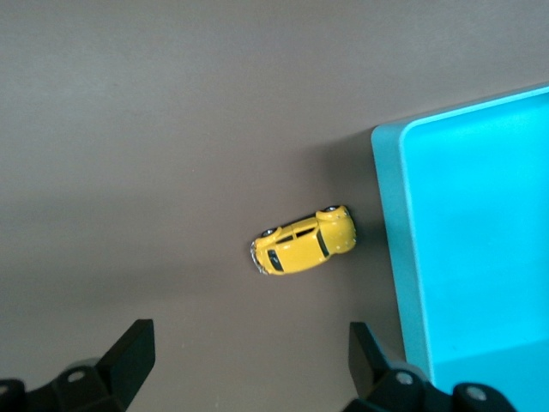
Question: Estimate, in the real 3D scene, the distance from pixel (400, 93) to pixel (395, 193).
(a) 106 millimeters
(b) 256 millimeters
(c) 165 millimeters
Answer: a

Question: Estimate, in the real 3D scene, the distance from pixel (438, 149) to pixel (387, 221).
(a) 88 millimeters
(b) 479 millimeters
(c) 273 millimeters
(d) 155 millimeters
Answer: a

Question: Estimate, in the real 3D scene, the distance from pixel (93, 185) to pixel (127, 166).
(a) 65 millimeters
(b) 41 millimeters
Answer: b

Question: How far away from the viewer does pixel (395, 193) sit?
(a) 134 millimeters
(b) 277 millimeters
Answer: b

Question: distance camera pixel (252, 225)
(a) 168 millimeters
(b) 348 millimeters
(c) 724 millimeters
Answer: b

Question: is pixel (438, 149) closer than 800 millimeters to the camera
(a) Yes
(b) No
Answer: a

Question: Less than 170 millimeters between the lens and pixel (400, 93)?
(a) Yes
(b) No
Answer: b

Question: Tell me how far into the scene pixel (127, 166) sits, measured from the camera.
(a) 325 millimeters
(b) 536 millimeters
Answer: a

